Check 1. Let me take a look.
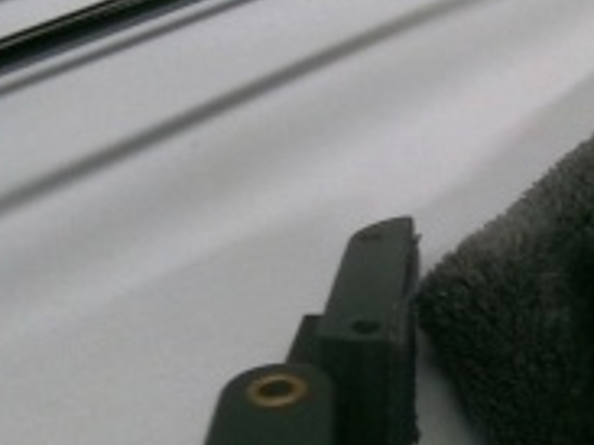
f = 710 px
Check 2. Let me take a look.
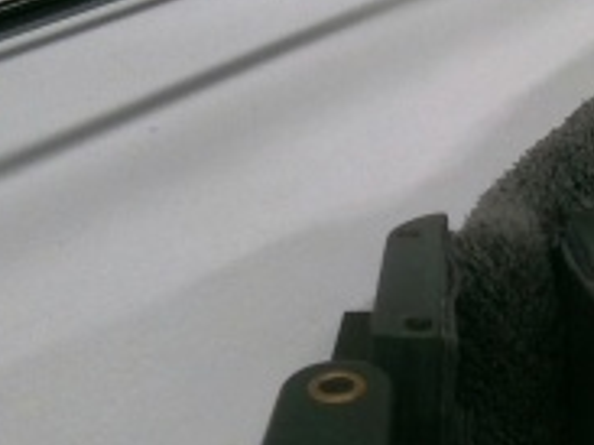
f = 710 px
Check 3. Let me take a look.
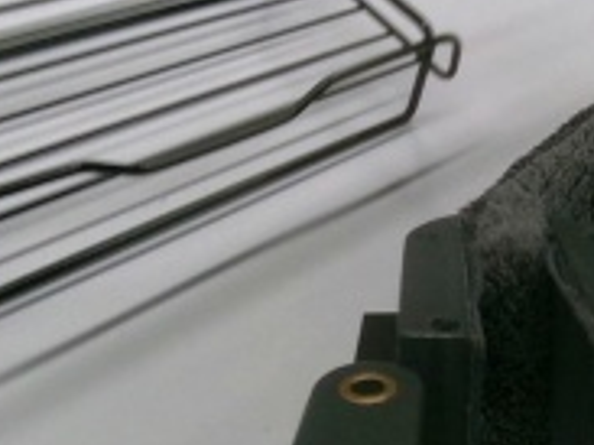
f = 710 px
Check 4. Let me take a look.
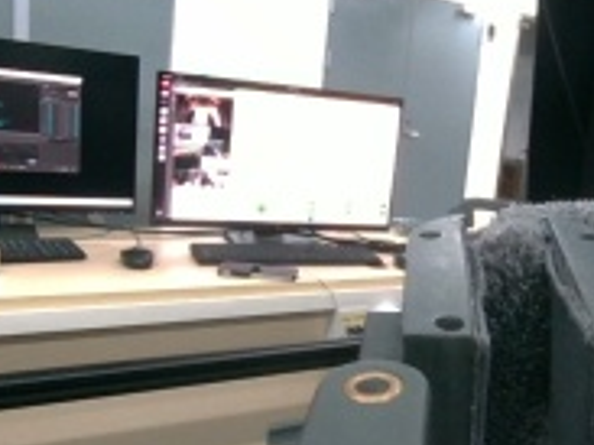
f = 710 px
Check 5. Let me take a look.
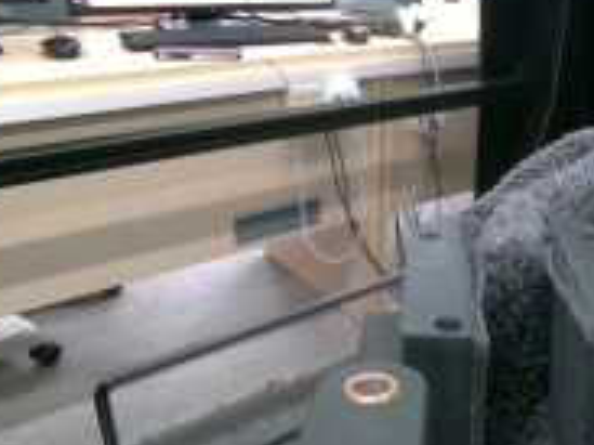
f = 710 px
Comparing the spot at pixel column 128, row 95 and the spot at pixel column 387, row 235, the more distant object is the spot at pixel column 387, row 235.
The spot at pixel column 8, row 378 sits 171.6 cm from the camera.
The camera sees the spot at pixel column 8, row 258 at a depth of 133.1 cm.
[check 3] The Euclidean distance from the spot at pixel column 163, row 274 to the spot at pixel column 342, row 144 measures 8.6 cm.
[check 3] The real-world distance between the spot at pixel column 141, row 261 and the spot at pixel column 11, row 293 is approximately 3.7 cm.
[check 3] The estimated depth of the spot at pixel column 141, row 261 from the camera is 23.4 cm.
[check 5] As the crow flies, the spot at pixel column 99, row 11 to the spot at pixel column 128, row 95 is 40.6 cm.
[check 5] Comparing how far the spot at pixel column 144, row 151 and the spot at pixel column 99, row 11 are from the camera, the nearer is the spot at pixel column 144, row 151.
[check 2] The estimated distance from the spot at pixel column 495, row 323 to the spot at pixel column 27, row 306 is 6.7 cm.
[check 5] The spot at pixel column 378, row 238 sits 173.1 cm from the camera.
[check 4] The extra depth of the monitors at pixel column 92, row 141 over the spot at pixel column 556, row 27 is 35.9 cm.
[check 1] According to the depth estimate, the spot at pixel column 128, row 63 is 13.2 cm from the camera.
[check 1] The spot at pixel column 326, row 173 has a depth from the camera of 12.4 cm.
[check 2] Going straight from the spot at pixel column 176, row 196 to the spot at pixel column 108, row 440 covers 3.8 cm.
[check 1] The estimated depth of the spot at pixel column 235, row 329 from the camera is 11.2 cm.
